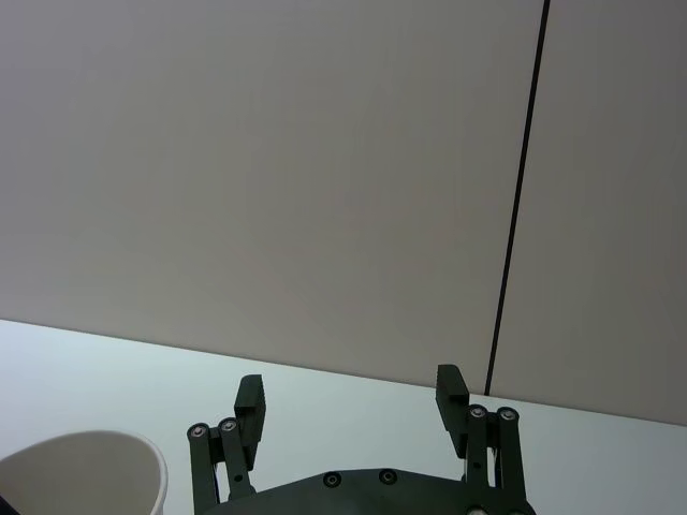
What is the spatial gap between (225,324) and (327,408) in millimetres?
149

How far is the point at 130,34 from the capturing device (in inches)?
15.29

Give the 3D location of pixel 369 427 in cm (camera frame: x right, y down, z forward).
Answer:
(2.8, 16.0, 39.7)

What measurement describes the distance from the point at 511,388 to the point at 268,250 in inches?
10.81

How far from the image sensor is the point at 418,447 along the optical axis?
37.7 centimetres

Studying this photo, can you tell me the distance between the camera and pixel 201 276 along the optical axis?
46.1cm

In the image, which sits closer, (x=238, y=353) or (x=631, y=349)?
(x=631, y=349)

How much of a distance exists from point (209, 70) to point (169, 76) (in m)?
0.044

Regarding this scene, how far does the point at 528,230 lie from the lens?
1.159 ft

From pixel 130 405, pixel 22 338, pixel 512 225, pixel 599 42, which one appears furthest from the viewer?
pixel 22 338

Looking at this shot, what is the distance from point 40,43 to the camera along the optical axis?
1.362ft

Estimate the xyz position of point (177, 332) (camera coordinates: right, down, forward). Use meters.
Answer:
(-0.191, 0.087, 0.495)

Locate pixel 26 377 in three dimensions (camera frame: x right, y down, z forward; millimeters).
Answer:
(-340, 130, 454)

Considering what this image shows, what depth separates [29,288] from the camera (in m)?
0.536

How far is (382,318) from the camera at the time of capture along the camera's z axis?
1.373ft

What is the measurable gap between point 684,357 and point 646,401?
0.053 meters

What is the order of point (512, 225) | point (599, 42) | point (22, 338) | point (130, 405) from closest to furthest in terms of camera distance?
point (599, 42), point (512, 225), point (130, 405), point (22, 338)

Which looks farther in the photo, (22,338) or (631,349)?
(22,338)

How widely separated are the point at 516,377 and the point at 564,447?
69 mm

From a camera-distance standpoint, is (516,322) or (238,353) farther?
(238,353)

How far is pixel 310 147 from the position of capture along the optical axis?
37.9cm

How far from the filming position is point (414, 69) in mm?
334

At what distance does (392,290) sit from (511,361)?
13.1 cm
